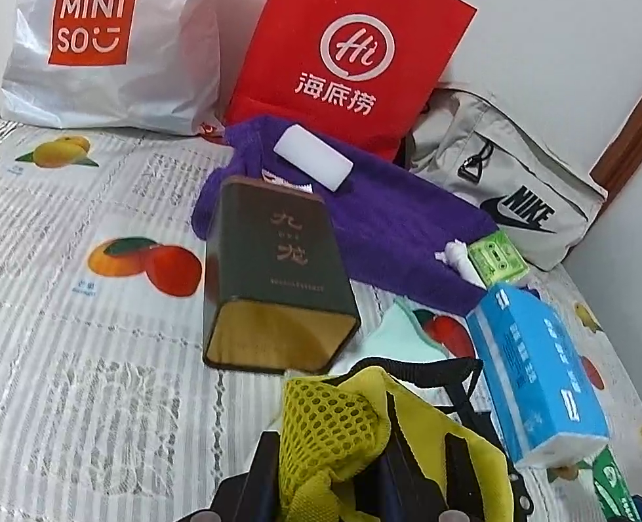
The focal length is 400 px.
Does the fruit-print tablecloth at (x=6, y=279) appear deeper in the image than pixel (x=178, y=153)? Reply YES or NO. -> NO
Does the dark green tin at (x=268, y=279) appear deeper in the image than pixel (x=297, y=229)? Reply YES or NO. -> NO
Does pixel (x=256, y=199) appear deeper in the image than pixel (x=216, y=436)? Reply YES or NO. -> YES
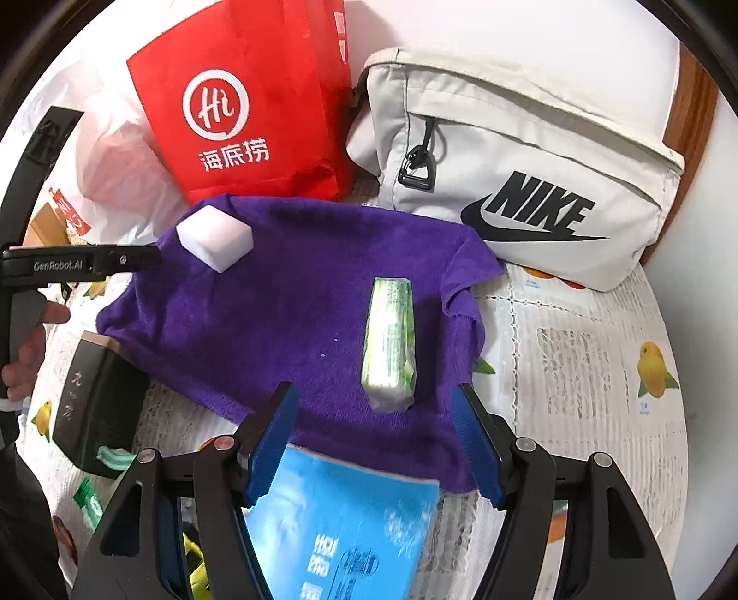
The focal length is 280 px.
Does the blue packet at (x=351, y=531) appear deeper in the image than the purple towel at (x=295, y=296)? Reply YES or NO. -> NO
Does pixel (x=473, y=79) appear deeper in the image than the red paper bag at (x=249, y=102)? Reply YES or NO. -> NO
Does pixel (x=605, y=348) appear deeper in the image than the green tissue pack at (x=390, y=342)? Reply YES or NO. -> YES
